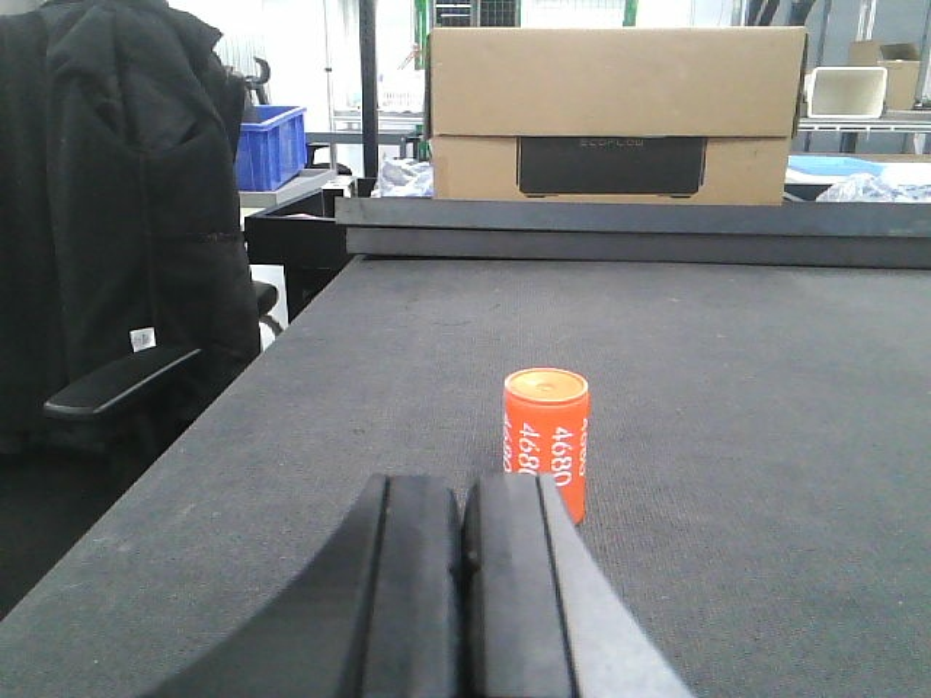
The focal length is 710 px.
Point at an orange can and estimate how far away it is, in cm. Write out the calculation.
Pixel: (544, 399)
Endpoints: (504, 445), (585, 445)
Size in the image = 585 − 504 = 81 px
Actual size ≈ 4.2 cm
Depth = focal length × actual size ÷ size in the image = 710 × 4.2 ÷ 81 = 36.8 cm
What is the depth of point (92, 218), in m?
0.966
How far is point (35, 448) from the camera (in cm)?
111.0
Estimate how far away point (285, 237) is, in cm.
135.8
